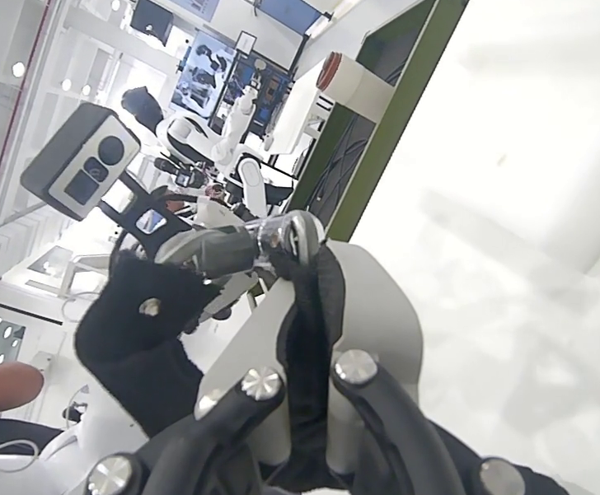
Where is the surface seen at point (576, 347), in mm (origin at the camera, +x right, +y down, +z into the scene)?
(172, 62, 232)

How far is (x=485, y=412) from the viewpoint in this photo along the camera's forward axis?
27.1cm

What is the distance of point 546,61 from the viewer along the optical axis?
0.32 m

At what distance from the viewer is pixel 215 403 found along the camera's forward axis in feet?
0.27

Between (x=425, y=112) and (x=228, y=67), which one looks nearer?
(x=425, y=112)

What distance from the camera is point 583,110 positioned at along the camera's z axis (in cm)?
28.3

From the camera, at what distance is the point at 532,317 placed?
0.885 feet

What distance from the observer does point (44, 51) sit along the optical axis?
18.527 ft

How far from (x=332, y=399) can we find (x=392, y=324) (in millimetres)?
26

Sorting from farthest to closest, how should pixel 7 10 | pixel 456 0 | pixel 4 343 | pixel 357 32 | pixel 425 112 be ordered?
pixel 4 343 → pixel 7 10 → pixel 357 32 → pixel 456 0 → pixel 425 112

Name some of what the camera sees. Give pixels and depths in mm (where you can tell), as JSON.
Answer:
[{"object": "sleeve", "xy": [312, 330], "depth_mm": 114}, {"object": "cylinder", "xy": [245, 240]}]

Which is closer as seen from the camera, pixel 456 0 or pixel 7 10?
pixel 456 0

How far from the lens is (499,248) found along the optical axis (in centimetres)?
32.3

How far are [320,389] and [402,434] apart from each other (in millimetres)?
45

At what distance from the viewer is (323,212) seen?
2.911 ft

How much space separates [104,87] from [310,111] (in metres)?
5.24

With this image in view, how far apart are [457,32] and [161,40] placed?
5.93 meters

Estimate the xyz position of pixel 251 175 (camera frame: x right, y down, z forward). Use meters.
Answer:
(-0.289, -0.431, 2.443)
